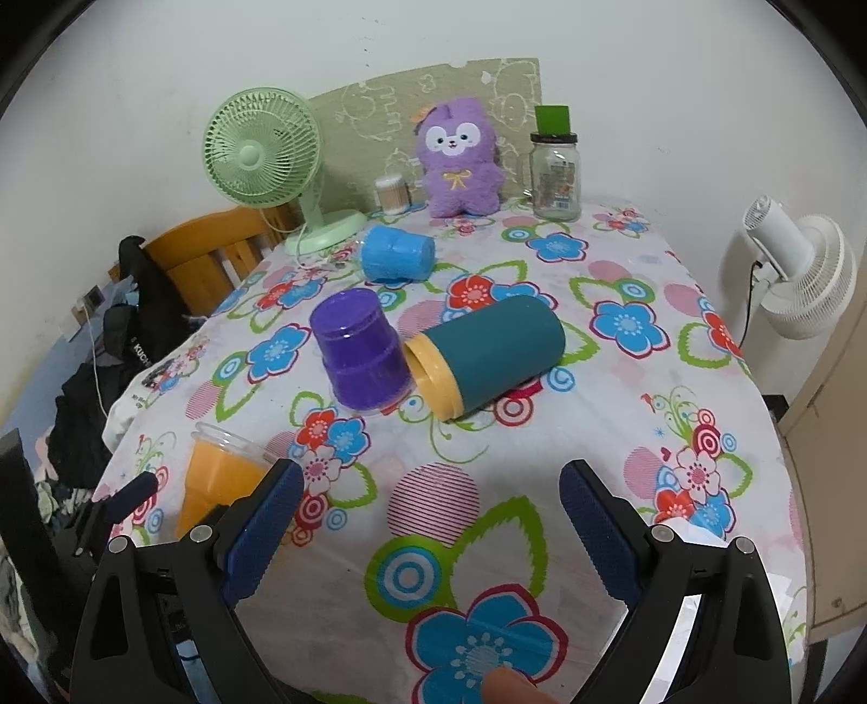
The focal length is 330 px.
Input: What is the longest measurement of the purple cup? Use m. Leave out the unit.
Output: 0.093
Input: What's the actual width across the purple cup? Use m. Leave out the unit.
Output: 0.059
